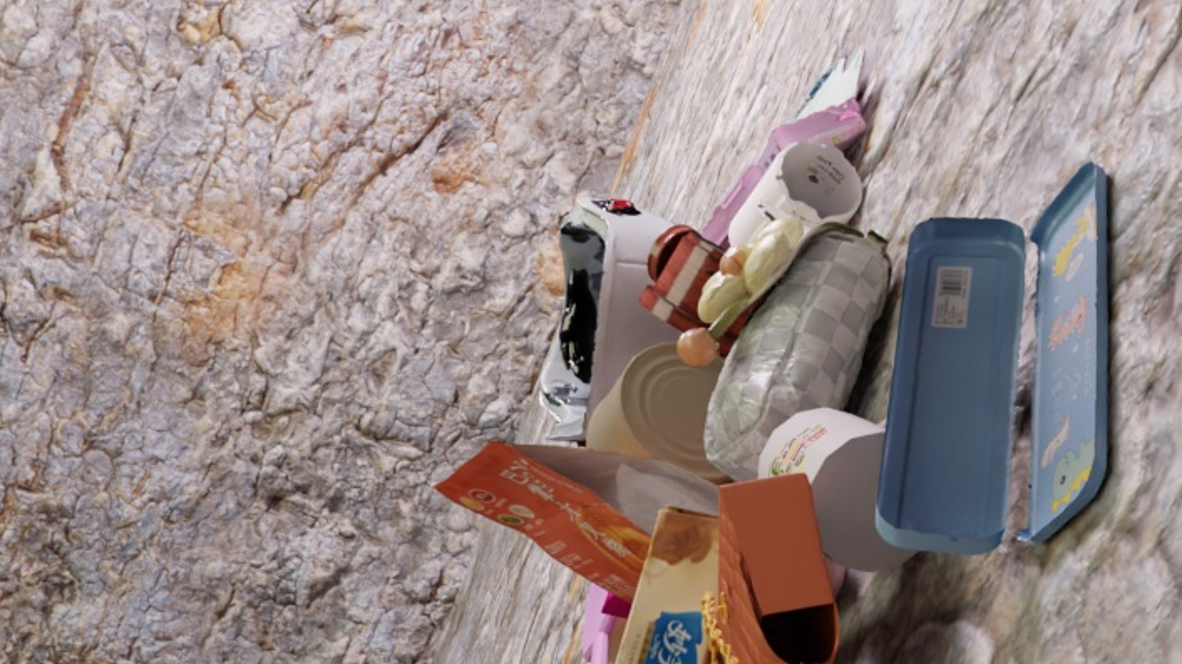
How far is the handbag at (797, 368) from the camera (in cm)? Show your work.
Edge pixels: (882, 238), (724, 476)
Physical size ≈ 19.1 cm
Size in the image = √((882 - 724)² + (476 - 238)²) = 286 px
Focal length ≈ 1540 px
Distance = focal length × physical size / size in the image = 1540 × 19.1 / 286 = 102.8 cm
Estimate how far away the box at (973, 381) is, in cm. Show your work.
Edge pixels: (990, 218), (985, 554)
Physical size ≈ 16.2 cm
Size in the image = √((990 - 985)² + (554 - 218)²) = 336 px
Distance = focal length × physical size / size in the image = 1540 × 16.2 / 336 = 74.2 cm
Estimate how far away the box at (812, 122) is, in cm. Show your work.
Edge pixels: (862, 53), (703, 237)
Physical size ≈ 21.0 cm
Size in the image = √((862 - 703)² + (237 - 53)²) = 243 px
Distance = focal length × physical size / size in the image = 1540 × 21.0 / 243 = 133.1 cm
